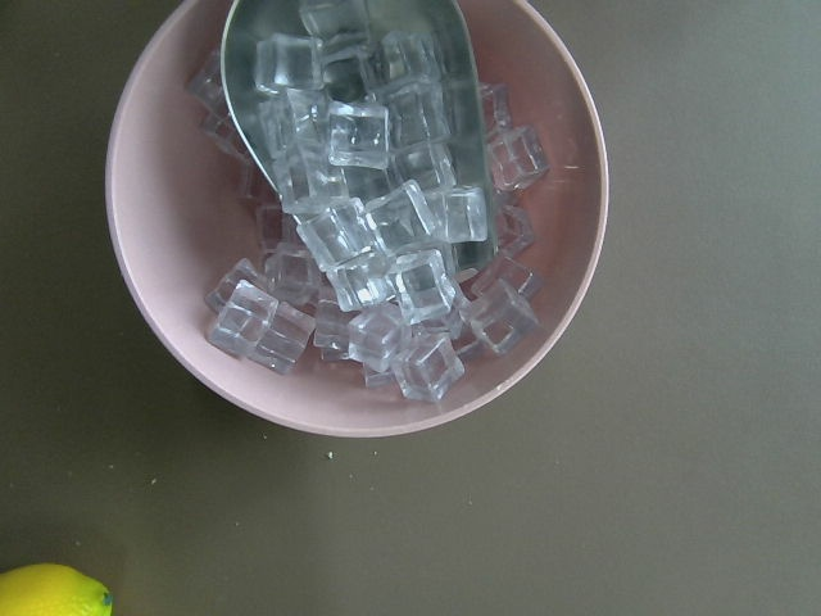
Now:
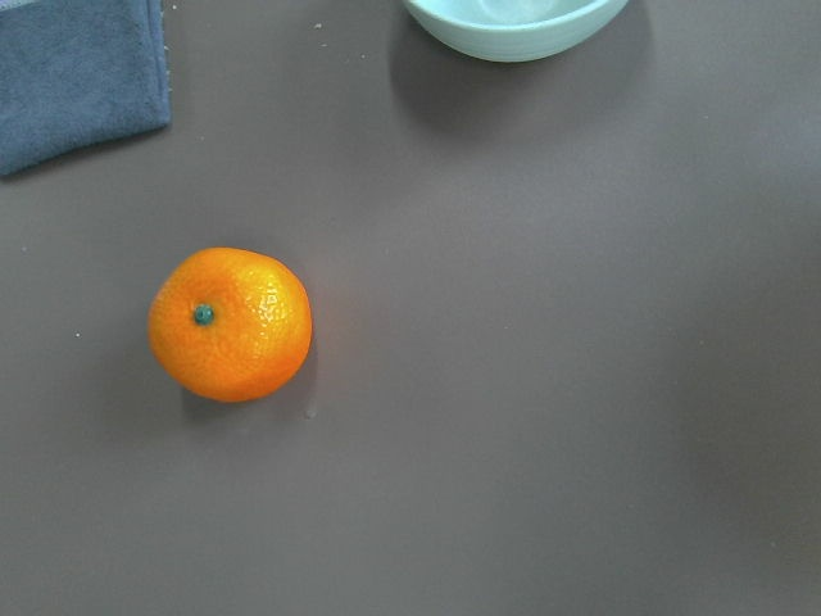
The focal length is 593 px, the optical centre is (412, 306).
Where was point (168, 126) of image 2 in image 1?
out of view
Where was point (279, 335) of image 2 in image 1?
out of view
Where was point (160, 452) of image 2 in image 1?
out of view
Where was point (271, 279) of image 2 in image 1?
out of view
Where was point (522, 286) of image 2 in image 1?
out of view
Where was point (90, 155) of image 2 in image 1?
out of view
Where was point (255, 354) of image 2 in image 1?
out of view
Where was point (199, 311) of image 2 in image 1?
out of view
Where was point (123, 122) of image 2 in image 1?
out of view
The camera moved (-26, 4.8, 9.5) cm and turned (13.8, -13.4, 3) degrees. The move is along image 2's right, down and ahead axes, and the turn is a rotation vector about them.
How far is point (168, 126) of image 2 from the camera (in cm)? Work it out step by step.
Match in image 1: out of view, so can't triangulate
Estimated depth ≈ 34.6 cm
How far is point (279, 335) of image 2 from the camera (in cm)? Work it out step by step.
Match in image 1: out of view, so can't triangulate
Estimated depth ≈ 25.7 cm
